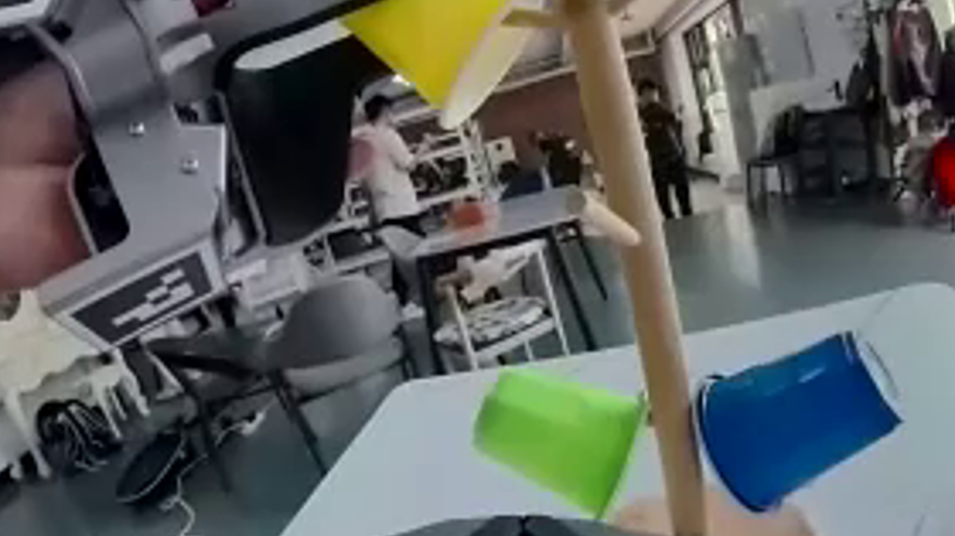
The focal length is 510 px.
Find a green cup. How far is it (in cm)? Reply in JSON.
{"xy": [567, 438], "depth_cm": 24.0}
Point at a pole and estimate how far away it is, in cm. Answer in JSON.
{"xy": [605, 90], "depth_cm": 20.4}
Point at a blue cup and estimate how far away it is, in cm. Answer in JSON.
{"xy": [779, 425], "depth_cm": 20.7}
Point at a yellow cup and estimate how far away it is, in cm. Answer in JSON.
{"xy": [445, 35], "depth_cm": 19.3}
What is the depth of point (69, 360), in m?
2.827
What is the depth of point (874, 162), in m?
3.520
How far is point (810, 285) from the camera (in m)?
2.541
